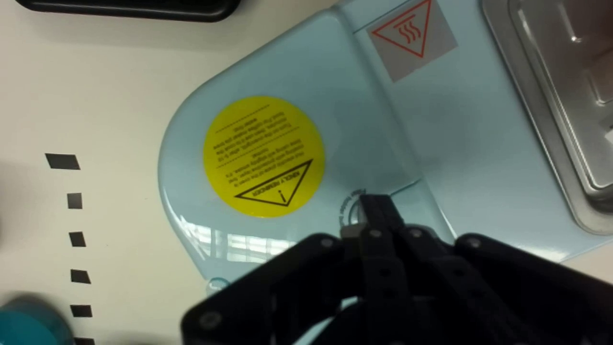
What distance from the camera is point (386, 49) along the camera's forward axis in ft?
0.563

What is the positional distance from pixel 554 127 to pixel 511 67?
39 millimetres

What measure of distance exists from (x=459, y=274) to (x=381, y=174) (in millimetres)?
86

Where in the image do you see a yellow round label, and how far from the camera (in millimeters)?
(263, 155), 181 millimeters

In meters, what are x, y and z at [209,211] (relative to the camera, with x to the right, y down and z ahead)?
(-0.054, 0.021, 0.192)

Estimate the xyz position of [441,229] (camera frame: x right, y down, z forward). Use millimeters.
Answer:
(70, 30, 185)

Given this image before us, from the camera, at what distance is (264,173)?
0.183 metres

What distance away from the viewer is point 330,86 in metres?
0.172

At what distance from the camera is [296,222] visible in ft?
0.614

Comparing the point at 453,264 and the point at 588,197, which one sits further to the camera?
the point at 588,197

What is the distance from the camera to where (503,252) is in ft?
0.374

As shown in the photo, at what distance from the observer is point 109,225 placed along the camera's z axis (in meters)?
0.423

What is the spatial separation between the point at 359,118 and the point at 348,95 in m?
0.013

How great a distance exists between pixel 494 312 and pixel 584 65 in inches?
6.16

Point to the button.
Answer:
(355,213)

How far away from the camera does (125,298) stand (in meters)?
0.444

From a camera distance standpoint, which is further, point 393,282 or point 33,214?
point 33,214

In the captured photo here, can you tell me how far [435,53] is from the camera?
0.560ft
